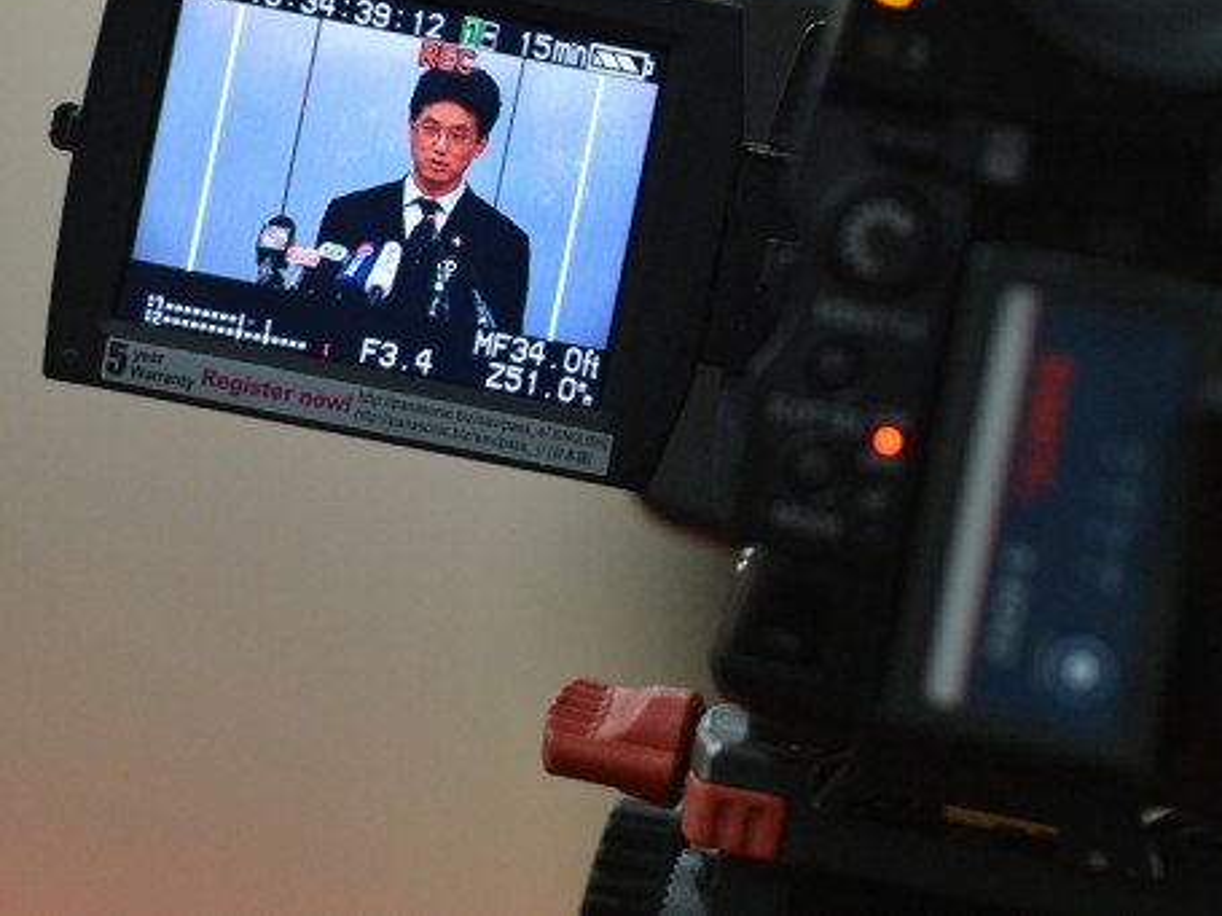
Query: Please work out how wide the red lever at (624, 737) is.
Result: 16mm
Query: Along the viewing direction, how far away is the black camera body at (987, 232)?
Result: 434mm
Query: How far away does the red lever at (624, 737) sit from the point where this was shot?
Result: 505mm
